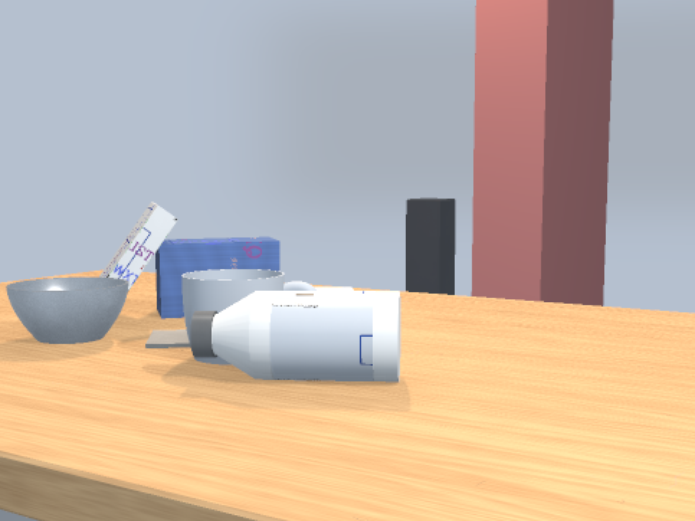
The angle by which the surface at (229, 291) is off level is 89 deg.
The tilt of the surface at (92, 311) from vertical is 23 deg.
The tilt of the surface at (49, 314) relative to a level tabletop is 66 deg.
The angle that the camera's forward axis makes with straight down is 84 deg.
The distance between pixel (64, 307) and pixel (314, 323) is 23.5 cm.
